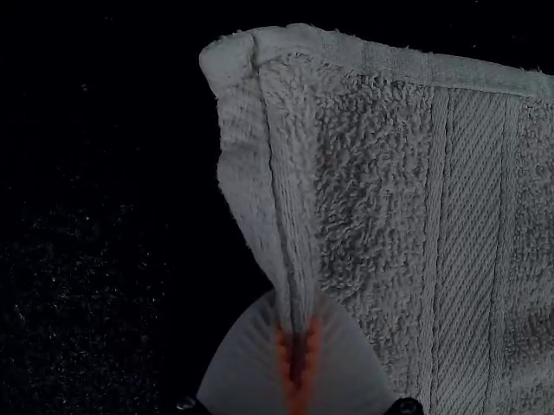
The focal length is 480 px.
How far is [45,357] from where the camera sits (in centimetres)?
10.9

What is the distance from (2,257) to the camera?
10.7 cm

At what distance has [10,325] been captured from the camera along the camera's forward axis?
0.353 ft

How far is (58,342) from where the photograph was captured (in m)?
0.11
